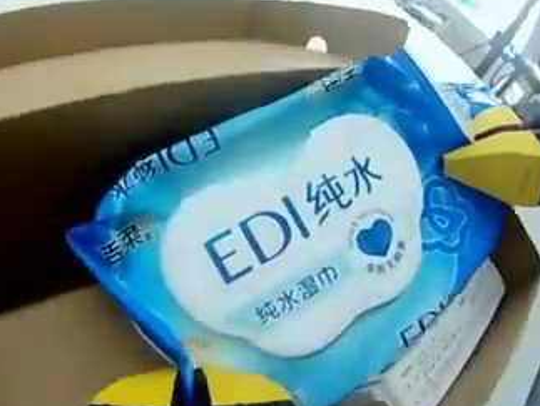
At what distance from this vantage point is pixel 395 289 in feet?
0.43

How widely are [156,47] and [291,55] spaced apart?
10.6cm

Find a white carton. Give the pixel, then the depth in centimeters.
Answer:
(432, 346), 12.8 centimeters

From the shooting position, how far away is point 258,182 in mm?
130

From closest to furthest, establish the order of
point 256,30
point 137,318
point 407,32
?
point 137,318 < point 407,32 < point 256,30

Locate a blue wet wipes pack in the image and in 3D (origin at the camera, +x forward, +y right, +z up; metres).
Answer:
(290, 233), at (0.128, 0.007, -0.011)

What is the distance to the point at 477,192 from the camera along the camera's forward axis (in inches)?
5.51

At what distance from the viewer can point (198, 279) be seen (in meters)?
0.12

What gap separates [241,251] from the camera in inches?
4.86

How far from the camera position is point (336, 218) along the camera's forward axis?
0.13 m

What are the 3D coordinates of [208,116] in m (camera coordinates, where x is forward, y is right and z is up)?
(0.139, -0.024, 0.035)

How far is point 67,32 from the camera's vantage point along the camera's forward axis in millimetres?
197

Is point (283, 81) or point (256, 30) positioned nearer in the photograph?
point (283, 81)

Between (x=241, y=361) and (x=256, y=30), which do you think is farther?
(x=256, y=30)

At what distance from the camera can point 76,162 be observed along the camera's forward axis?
112 millimetres

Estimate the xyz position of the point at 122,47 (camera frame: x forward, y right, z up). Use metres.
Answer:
(0.228, -0.104, 0.118)

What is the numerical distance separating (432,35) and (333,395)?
847mm

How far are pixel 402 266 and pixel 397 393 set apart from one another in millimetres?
49

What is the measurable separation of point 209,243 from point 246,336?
0.04 meters
